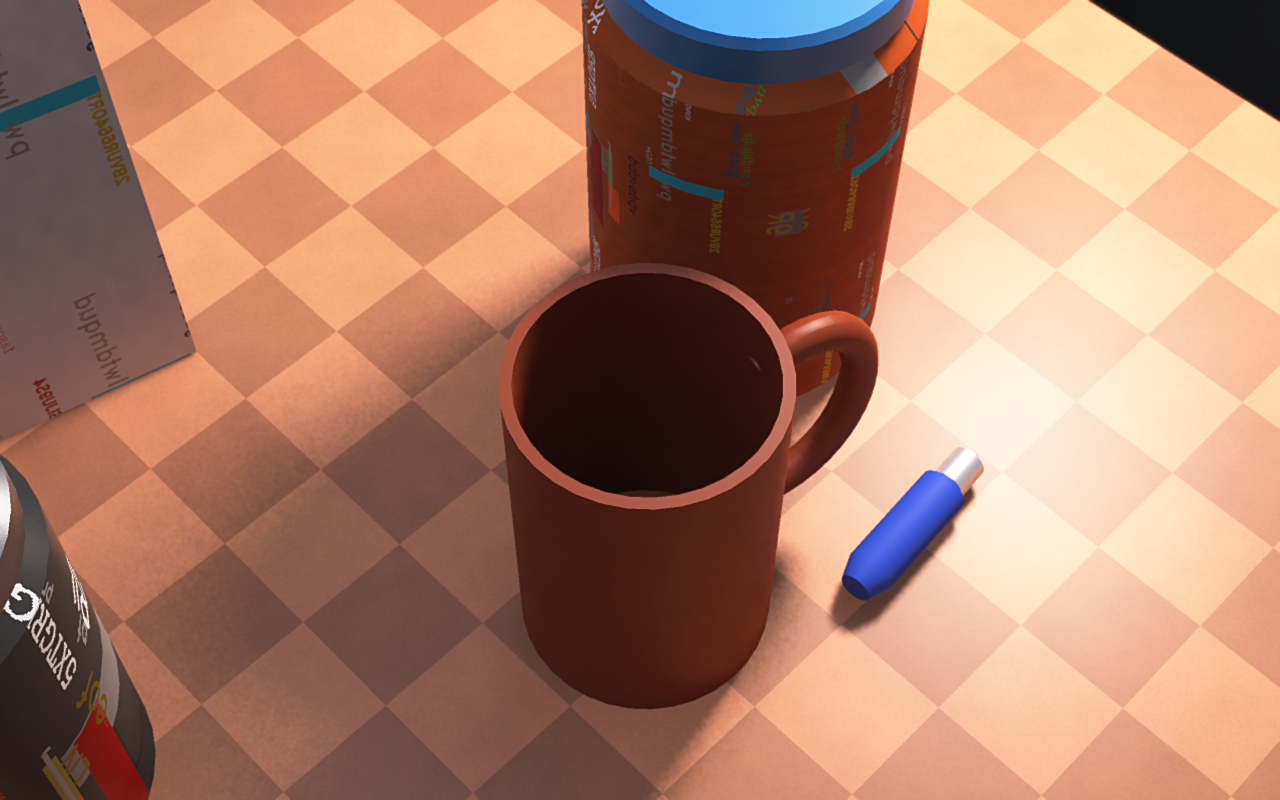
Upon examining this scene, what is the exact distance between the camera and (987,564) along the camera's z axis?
0.53 meters

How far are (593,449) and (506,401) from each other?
8.3cm

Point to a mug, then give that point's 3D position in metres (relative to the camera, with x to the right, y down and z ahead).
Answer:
(654, 426), at (0.004, 0.007, 0.505)

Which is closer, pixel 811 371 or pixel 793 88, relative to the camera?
pixel 793 88

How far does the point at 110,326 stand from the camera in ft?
1.75

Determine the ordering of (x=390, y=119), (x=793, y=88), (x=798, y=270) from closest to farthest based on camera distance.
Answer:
(x=793, y=88)
(x=798, y=270)
(x=390, y=119)

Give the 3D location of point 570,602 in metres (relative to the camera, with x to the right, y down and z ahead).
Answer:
(-0.017, 0.050, 0.461)

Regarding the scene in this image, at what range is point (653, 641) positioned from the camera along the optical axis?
46.7cm

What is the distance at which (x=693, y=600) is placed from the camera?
1.485 ft

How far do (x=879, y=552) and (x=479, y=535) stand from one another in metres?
0.11

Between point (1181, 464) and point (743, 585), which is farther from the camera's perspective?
point (1181, 464)

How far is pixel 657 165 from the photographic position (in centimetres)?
46.9

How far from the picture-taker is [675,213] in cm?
48.1

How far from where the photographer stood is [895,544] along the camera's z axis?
0.51 metres

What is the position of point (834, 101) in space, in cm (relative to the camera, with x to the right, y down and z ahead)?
(4.6, -7.1, 44.5)

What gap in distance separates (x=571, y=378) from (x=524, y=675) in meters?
0.09

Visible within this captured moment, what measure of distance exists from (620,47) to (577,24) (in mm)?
194

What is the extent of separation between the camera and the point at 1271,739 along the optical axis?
496 millimetres
